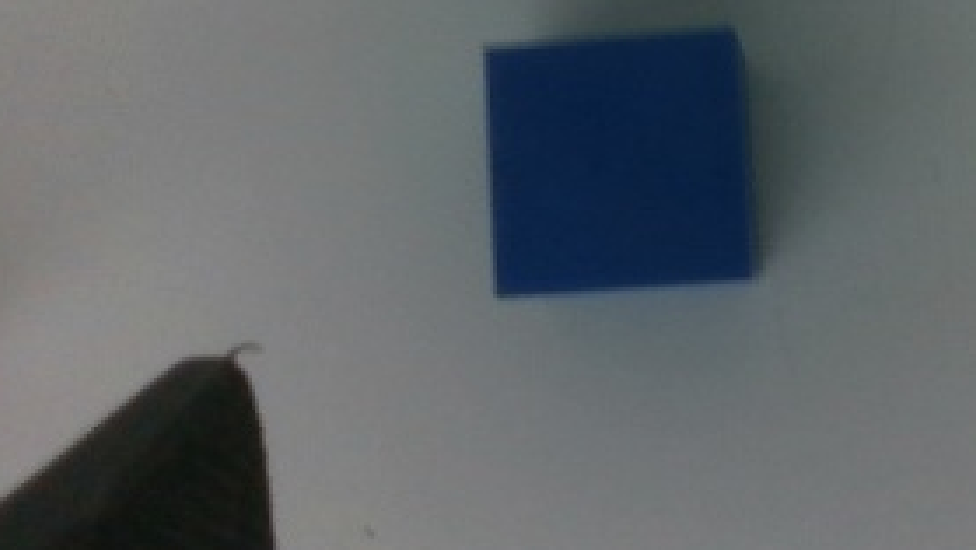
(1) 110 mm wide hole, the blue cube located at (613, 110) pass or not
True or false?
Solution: True.
